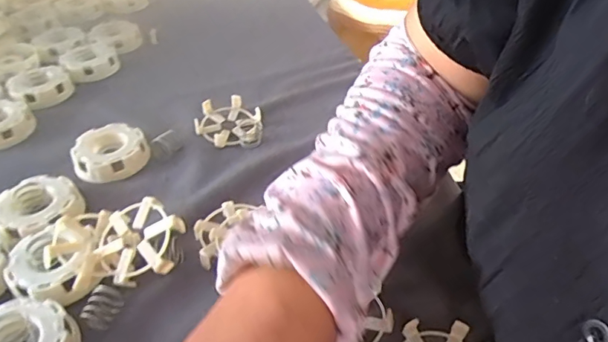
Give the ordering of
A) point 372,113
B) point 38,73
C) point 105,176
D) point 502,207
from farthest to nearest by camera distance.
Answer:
point 38,73, point 105,176, point 372,113, point 502,207

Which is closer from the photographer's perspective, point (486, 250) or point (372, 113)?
point (486, 250)

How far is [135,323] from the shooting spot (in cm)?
33.0

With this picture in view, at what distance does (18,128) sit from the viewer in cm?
48.7

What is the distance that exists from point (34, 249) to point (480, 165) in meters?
0.308

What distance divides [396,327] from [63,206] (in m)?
0.276

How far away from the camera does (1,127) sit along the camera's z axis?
48.0 cm

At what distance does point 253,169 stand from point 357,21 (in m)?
0.873

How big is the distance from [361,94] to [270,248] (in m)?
0.147

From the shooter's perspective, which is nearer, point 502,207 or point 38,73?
point 502,207

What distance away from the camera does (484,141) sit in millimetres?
267

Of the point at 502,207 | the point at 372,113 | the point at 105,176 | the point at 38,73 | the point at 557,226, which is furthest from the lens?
the point at 38,73

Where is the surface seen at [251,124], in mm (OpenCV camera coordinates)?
(-53, -47, 485)

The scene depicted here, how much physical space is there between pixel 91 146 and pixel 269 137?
0.169 meters

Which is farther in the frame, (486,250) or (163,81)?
(163,81)

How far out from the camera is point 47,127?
50.8cm

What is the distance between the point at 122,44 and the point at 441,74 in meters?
0.460

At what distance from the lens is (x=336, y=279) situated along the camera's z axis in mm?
229

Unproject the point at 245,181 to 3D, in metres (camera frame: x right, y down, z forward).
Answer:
(-0.050, 0.009, 0.416)

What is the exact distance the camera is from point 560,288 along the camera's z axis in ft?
0.657

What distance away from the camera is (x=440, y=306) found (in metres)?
0.325

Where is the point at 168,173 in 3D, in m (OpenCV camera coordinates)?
(-0.126, 0.002, 0.449)

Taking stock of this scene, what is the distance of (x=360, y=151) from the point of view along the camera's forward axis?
0.279 meters
